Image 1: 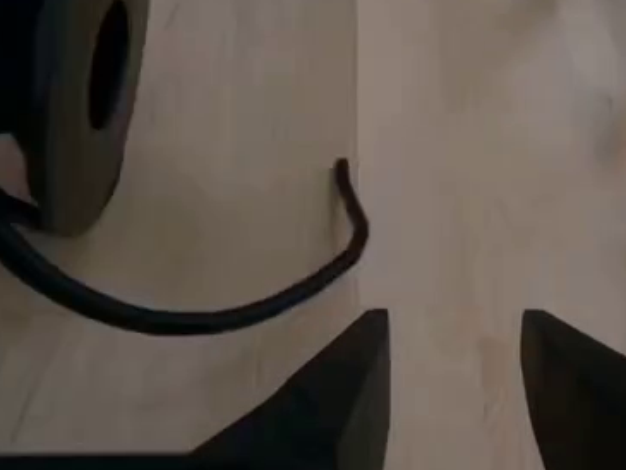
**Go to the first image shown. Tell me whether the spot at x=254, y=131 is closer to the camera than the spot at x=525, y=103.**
Yes

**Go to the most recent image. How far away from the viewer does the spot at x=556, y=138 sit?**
Around 243 mm

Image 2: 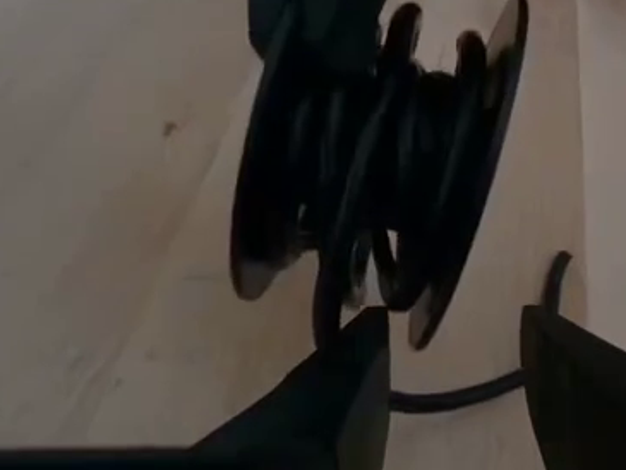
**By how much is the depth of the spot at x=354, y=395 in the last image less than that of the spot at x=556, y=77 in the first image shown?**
197 mm

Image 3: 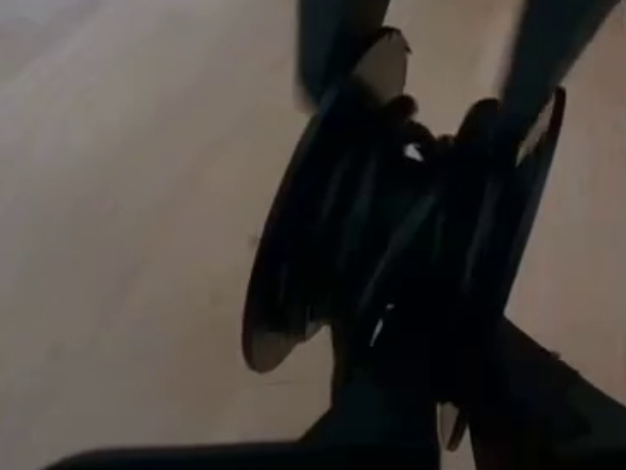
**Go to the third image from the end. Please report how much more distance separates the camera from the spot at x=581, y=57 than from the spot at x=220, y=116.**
Around 108 mm

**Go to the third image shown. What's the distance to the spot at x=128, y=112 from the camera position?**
Around 228 mm

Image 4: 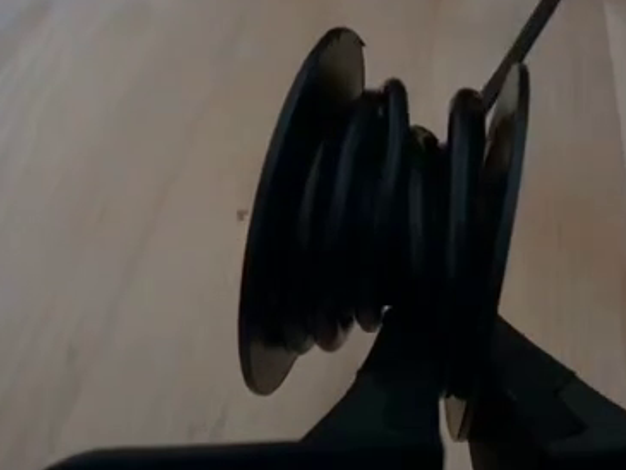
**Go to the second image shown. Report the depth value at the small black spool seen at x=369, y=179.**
Around 94 mm

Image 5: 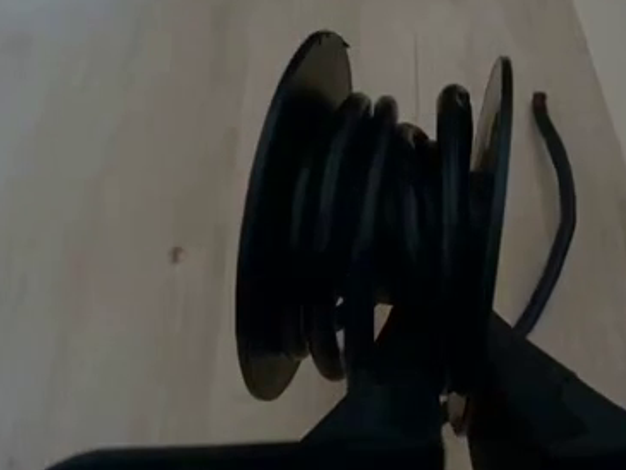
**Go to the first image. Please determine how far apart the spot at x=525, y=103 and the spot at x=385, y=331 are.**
Around 192 mm

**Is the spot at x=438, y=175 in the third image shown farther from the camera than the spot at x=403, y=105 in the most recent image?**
No

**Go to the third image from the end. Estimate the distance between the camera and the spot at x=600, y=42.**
Around 314 mm

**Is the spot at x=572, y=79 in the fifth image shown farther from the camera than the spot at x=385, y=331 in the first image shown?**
Yes

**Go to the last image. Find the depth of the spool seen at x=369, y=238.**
Around 87 mm

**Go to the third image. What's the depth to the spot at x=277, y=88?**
Around 248 mm

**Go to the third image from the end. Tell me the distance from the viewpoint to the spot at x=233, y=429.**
Around 158 mm

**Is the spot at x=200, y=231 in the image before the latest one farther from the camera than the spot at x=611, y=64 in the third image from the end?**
No

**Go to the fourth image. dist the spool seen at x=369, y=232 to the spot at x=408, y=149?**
Around 17 mm

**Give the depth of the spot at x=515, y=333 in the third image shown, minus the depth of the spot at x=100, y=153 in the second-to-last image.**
-134 mm

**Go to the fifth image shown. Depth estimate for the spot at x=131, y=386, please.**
Around 161 mm

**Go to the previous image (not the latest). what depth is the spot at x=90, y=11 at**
Around 268 mm

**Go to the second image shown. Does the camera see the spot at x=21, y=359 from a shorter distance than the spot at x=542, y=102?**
Yes

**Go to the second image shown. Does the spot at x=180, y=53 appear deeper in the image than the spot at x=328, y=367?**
Yes

